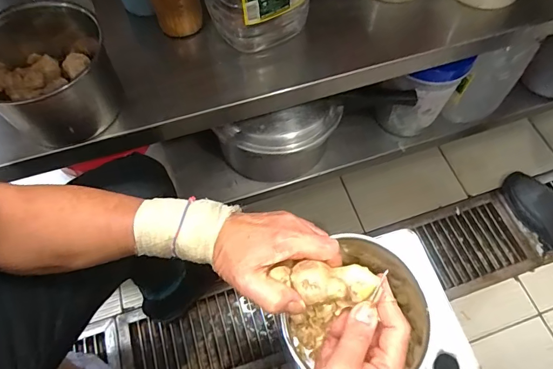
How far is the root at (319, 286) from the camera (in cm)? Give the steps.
Opposite edges: (271, 277), (382, 277)
Actual size ≈ 10.5 cm
Size in the image = 382 - 271 = 111 px
Focal length ≈ 380 px
Distance = focal length · actual size / size in the image = 380 · 10.5 / 111 = 35.9 cm
